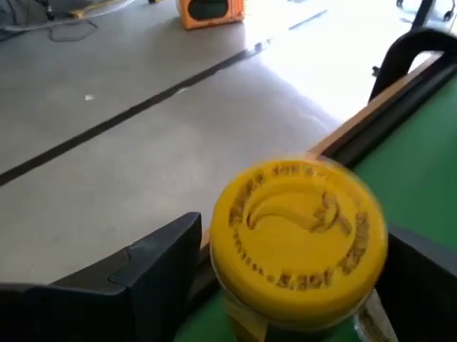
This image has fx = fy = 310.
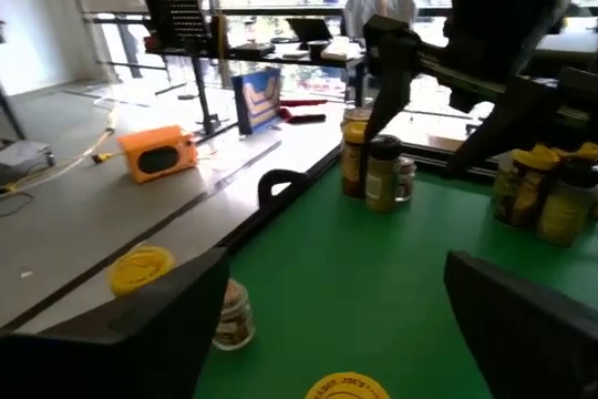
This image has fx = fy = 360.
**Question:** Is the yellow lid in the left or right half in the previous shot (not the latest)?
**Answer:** Right

